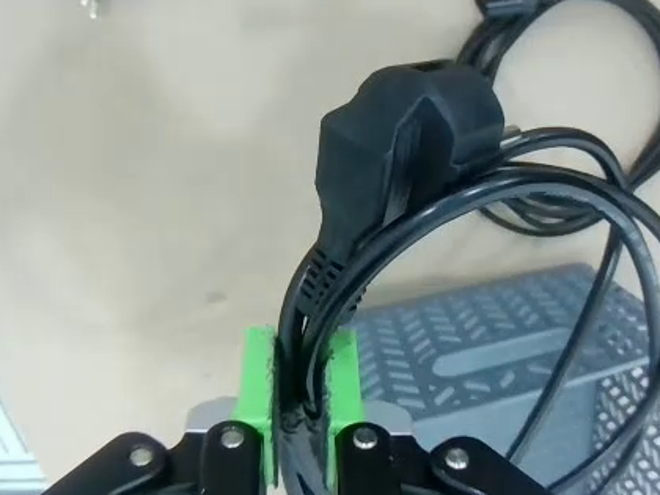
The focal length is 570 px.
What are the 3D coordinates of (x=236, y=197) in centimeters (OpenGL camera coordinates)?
(-5.5, 2.9, -33.1)

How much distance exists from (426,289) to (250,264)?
0.113m

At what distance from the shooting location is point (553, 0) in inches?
11.35

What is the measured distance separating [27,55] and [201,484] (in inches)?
11.46

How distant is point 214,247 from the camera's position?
13.43 inches

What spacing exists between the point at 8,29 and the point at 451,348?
312mm

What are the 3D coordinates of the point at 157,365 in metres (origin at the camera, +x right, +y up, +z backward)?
(-0.116, -0.079, -0.369)

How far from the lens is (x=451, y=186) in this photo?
0.384ft

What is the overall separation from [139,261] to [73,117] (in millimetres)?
96

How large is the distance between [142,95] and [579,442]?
1.374 feet

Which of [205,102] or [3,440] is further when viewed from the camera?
[3,440]

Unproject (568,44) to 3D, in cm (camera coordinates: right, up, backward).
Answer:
(14.4, 12.3, -31.2)

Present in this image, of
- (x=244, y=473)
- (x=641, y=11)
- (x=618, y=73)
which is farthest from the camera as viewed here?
(x=618, y=73)

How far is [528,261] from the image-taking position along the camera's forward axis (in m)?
0.366

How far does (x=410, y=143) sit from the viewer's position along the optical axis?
0.112 metres

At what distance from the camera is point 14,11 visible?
0.275 metres

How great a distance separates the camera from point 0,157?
307mm

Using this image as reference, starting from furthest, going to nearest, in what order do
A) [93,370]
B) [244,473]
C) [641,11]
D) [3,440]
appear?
[3,440]
[93,370]
[641,11]
[244,473]

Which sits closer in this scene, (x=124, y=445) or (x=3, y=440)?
(x=124, y=445)

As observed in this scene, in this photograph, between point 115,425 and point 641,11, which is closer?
point 641,11

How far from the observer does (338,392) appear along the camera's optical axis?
0.117m

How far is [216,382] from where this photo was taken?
1.242 feet

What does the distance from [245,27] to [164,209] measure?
11.5 cm
